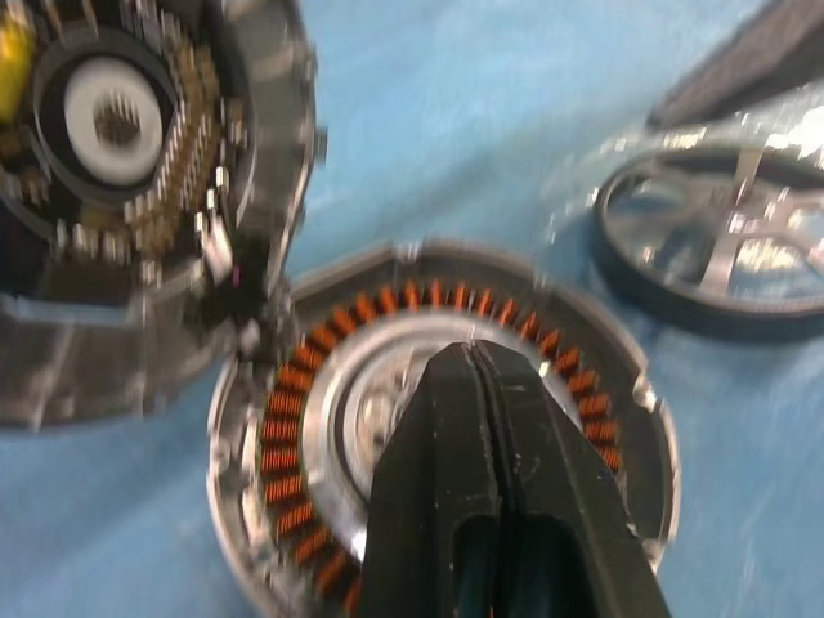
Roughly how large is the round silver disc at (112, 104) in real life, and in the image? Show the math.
Real size ≈ 1.8 cm
Opposite edges: (109, 60), (118, 184)
Size in the image = √((118 - 109)² + (184 - 60)²) = 124 px
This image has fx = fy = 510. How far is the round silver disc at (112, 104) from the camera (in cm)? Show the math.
Distance = focal length · real size / size in the image = 510 · 1.8 / 124 = 7.4 cm
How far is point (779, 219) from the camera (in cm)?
14.6
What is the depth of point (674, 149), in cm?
17.9
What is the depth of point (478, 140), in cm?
20.2
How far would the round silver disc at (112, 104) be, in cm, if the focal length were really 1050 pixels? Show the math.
Distance = focal length · real size / size in the image = 1050 · 1.8 / 124 = 15.2 cm
